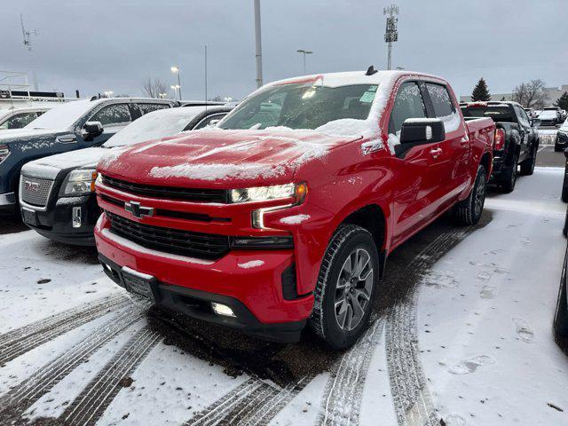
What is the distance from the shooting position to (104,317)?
10.2 feet

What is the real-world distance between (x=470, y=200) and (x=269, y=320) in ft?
13.6

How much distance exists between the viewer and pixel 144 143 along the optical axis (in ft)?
9.42

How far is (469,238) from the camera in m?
4.95

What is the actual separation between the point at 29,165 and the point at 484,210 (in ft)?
21.2

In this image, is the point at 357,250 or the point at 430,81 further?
the point at 430,81

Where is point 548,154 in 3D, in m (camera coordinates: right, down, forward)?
(10.35, -2.27, 15.54)

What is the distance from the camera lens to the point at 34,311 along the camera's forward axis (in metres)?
3.20

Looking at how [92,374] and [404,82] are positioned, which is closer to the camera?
[92,374]

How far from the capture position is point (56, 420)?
6.72ft

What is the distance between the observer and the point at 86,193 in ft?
13.4

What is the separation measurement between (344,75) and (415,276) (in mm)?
1971

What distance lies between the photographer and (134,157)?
2.46 m

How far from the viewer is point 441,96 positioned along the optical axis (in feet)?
14.2

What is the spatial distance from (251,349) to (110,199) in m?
1.37

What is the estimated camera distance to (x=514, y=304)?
10.3ft

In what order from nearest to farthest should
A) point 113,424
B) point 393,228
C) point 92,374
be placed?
point 113,424 → point 92,374 → point 393,228

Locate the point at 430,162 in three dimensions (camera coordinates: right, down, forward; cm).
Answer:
(129, -44, 349)

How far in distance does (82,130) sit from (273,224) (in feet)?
17.5

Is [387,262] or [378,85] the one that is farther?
[387,262]

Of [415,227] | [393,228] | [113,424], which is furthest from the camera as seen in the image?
[415,227]

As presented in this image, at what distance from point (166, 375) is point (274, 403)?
0.69 metres

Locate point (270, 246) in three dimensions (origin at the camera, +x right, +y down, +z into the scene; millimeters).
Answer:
(-69, 167, 1996)
